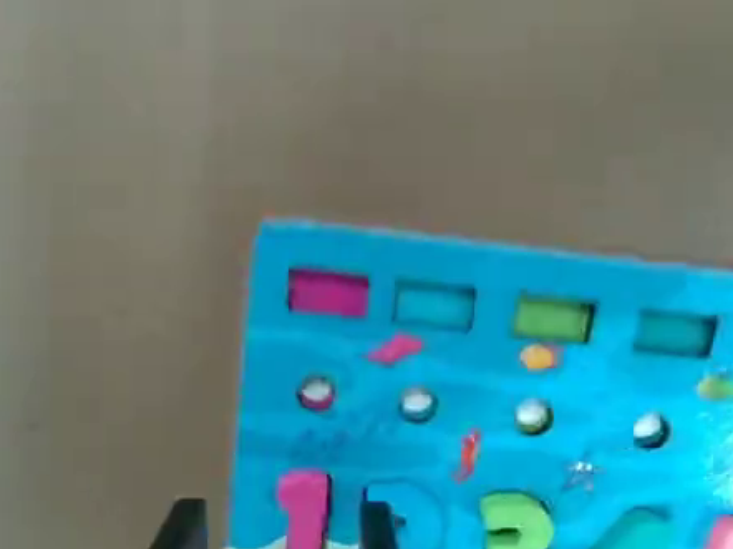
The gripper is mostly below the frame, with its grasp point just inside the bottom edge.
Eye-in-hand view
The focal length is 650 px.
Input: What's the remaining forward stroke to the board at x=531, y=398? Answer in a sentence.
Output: Only counting the approach direction, the board at x=531, y=398 is forward of the fingertip plane by 3 cm.
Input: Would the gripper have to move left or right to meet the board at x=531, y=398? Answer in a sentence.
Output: From the hand's current position, the board at x=531, y=398 is to the right.
